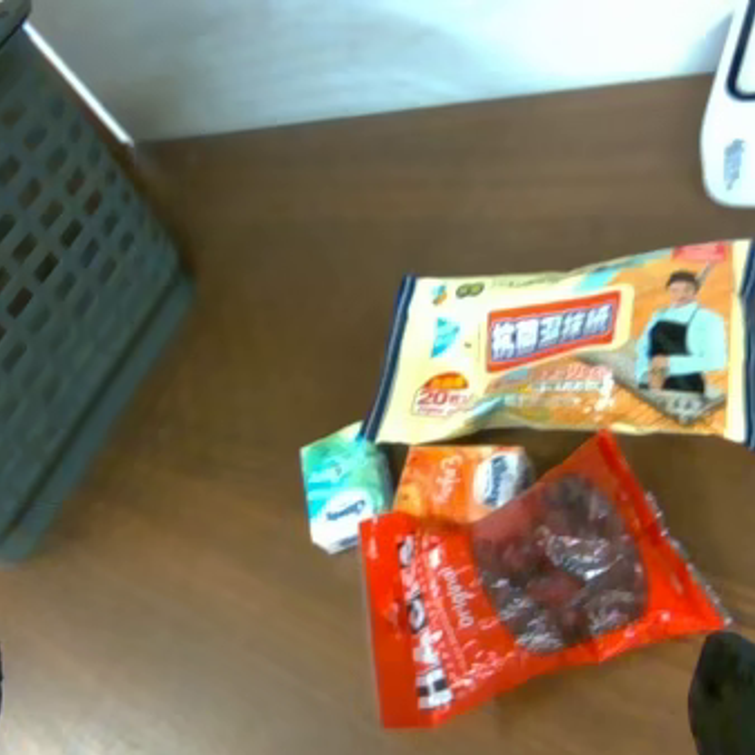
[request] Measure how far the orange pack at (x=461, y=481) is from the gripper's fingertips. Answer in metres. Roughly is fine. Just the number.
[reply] 0.33
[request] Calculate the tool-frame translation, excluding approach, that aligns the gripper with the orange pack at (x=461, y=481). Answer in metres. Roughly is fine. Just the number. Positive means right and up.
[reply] [0.07, -0.14]
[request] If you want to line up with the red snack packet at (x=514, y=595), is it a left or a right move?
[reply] right
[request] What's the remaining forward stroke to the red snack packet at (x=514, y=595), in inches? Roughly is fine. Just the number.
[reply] 8
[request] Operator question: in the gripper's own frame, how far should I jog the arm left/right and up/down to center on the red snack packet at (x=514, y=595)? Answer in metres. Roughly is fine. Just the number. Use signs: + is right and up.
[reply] [0.08, -0.16]
